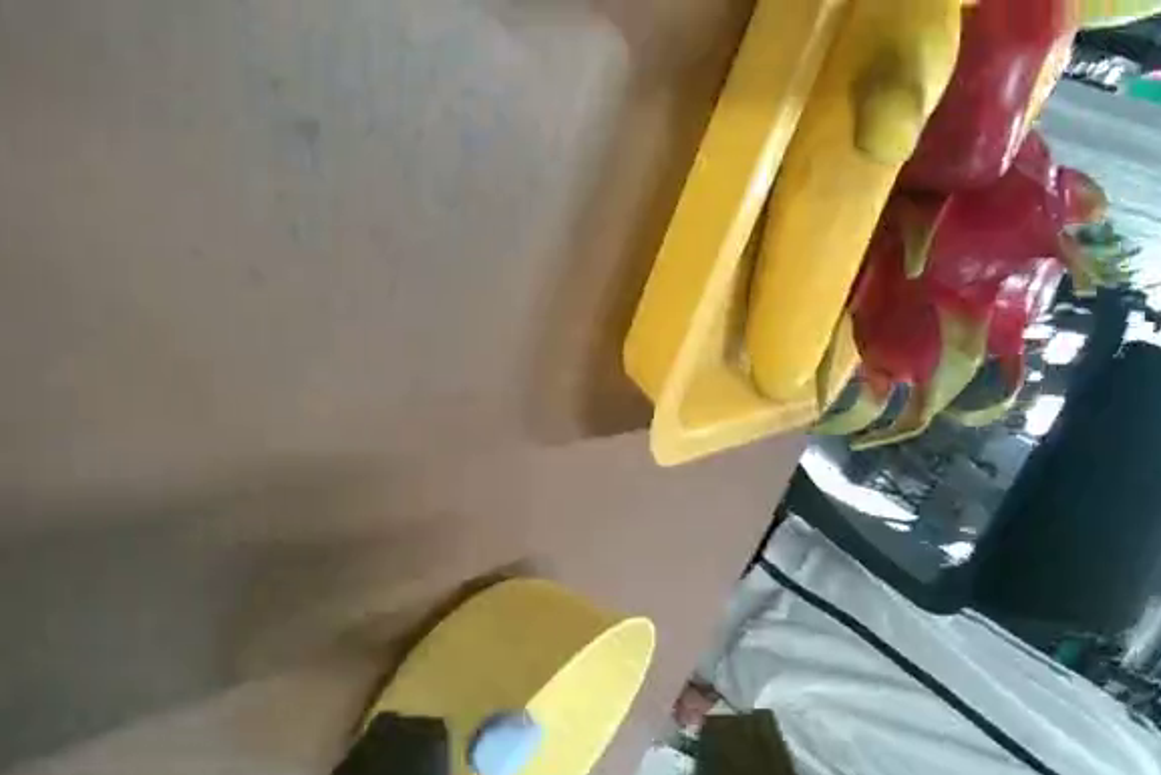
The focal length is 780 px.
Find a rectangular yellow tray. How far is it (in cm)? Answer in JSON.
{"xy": [687, 331], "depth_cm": 23.1}
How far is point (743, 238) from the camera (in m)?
0.226
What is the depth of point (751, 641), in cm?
111.3
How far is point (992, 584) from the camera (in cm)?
108.2
